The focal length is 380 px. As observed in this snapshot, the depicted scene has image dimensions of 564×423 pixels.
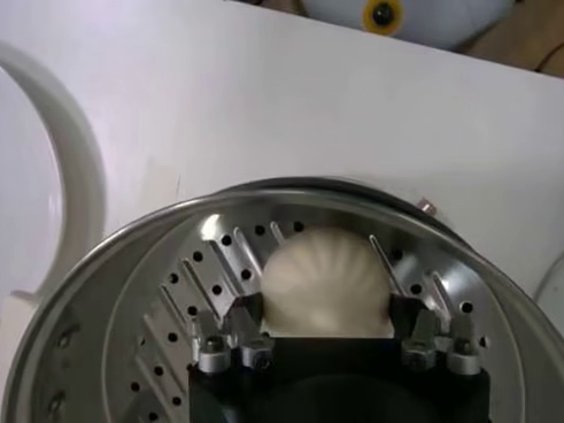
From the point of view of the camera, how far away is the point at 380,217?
6.31 inches

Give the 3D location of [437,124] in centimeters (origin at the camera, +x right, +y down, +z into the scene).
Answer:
(14.8, -8.3, 34.9)

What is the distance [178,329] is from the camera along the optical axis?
25.8cm

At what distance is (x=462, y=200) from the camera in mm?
353

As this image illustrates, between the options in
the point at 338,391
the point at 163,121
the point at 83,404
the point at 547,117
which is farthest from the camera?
the point at 163,121

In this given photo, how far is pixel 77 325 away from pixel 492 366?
26.3cm

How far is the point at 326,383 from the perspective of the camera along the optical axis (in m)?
0.136

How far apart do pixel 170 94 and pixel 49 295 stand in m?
0.257

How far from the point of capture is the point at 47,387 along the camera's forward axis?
218 mm

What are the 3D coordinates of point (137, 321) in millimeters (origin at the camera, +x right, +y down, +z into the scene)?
(-97, 74, 260)

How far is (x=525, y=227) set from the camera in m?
0.346

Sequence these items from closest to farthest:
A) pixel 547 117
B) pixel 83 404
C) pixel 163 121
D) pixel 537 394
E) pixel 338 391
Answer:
pixel 338 391 → pixel 537 394 → pixel 83 404 → pixel 547 117 → pixel 163 121

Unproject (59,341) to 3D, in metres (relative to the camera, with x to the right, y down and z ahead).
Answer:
(-0.122, 0.072, 0.214)

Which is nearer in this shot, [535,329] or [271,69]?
[535,329]

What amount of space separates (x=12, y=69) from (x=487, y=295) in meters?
0.497

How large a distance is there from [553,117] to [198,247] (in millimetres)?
335

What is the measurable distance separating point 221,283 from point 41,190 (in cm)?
28.6

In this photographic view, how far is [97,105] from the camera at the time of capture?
0.405 m

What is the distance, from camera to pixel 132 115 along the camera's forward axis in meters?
0.400

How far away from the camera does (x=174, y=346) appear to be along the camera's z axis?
26.2 centimetres

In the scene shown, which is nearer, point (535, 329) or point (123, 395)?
point (535, 329)

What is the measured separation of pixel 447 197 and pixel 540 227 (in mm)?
94

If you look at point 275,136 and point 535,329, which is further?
point 275,136
